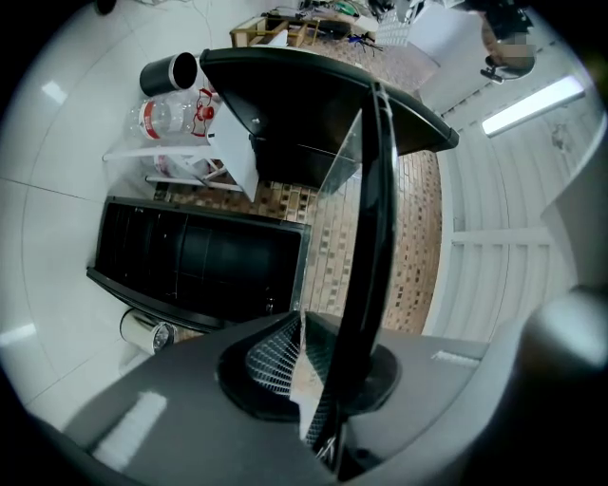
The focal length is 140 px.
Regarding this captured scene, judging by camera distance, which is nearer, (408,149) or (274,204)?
(408,149)

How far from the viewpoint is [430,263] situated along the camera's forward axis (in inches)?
42.83

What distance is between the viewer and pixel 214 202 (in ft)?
2.59

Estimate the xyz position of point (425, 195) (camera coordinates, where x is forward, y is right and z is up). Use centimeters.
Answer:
(108.6, 113.8, 44.7)

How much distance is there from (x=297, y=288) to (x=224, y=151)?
483mm

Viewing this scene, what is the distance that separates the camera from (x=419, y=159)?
42.96 inches

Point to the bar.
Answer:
[376,236]

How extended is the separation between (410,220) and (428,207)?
32.6 centimetres

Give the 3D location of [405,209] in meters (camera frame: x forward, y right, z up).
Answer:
(1.031, 0.832, 0.273)

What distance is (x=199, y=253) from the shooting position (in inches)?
24.23

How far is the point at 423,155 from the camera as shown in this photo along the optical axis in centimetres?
110.8

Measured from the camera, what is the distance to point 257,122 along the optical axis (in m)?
0.31

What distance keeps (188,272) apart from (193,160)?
53.0 centimetres

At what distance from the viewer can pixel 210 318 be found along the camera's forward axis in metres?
0.39

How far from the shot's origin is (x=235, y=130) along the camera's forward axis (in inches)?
13.75

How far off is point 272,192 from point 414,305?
1506 millimetres

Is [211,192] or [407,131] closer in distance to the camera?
[407,131]
